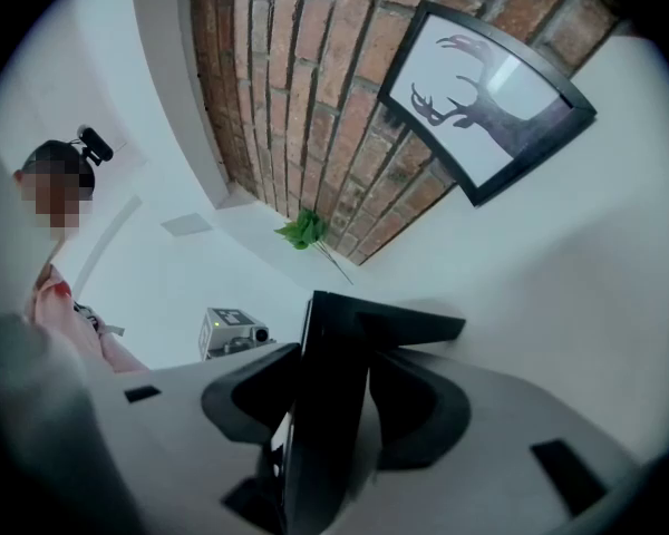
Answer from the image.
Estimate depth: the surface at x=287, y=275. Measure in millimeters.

623

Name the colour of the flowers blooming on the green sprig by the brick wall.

The sprig shows only green leaves, with no flowers to be seen.

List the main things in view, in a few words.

Gripper, framed picture, brick wall, green leaves, boxy device, person

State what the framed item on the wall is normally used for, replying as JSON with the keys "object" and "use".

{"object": "framed picture", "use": "decorating a wall"}

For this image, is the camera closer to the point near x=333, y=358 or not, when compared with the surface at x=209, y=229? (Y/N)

Y

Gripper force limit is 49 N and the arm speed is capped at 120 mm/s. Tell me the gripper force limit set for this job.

49 N

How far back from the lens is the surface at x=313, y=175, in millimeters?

392

